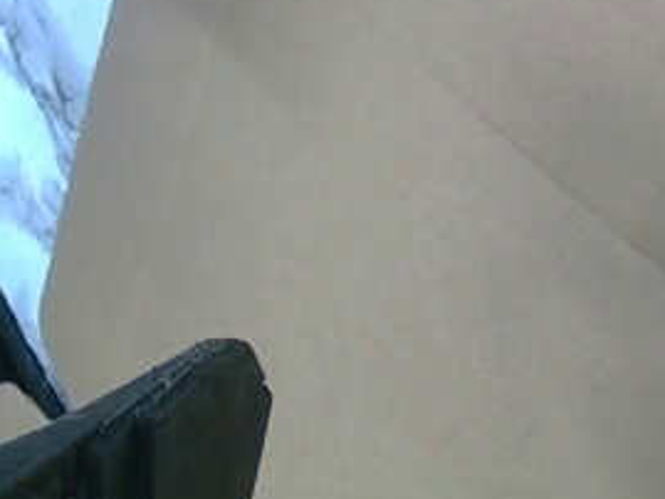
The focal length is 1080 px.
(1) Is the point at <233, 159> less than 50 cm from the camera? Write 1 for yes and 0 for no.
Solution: 1
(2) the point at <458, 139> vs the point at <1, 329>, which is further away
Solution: The point at <1, 329>.
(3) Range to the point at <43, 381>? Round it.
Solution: ~43 cm.
